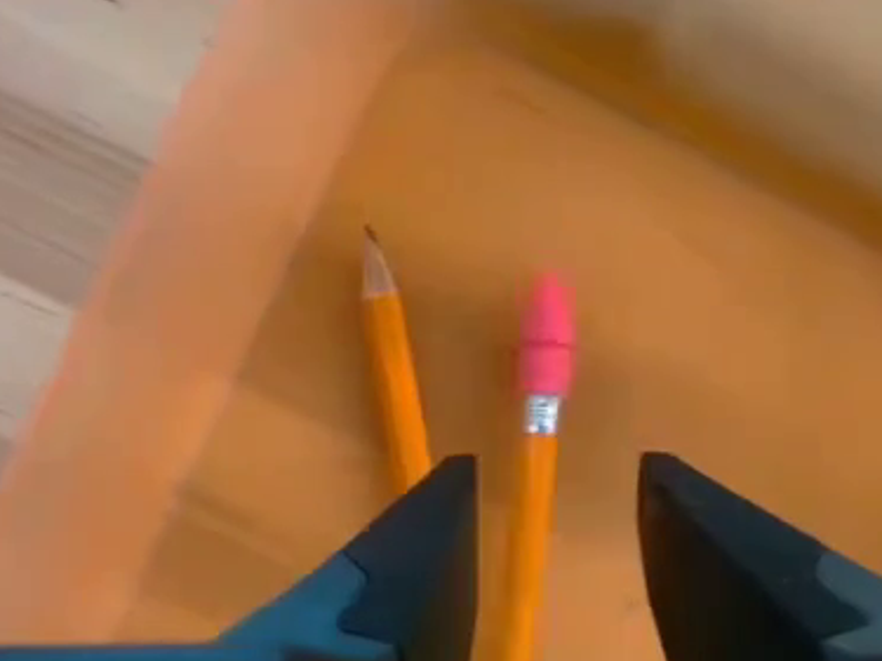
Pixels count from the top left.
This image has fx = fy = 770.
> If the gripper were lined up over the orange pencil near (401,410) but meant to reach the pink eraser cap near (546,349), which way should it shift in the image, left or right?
right
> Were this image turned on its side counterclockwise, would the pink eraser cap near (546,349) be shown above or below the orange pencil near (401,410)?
above
